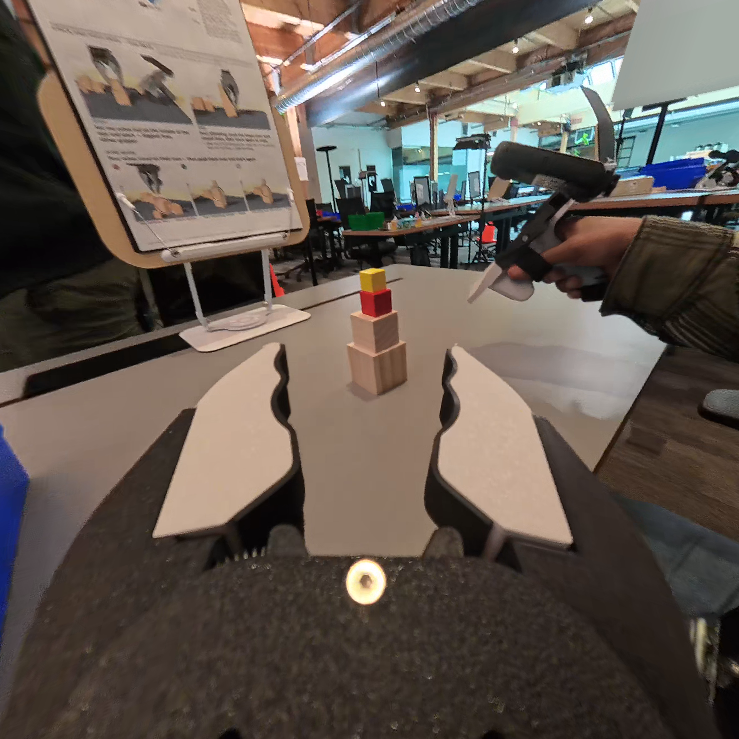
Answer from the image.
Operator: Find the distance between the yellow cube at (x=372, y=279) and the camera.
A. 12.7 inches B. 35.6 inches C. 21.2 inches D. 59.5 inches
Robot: A
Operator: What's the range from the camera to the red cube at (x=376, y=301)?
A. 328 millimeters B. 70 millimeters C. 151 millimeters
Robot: A
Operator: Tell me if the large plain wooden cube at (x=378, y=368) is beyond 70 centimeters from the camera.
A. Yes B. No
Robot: B
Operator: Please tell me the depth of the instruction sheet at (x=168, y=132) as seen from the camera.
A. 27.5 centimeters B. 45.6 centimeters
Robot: B
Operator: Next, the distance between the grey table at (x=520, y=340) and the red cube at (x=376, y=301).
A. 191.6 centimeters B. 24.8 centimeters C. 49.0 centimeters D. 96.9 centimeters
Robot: B
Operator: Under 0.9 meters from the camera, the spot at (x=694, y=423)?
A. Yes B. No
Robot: B
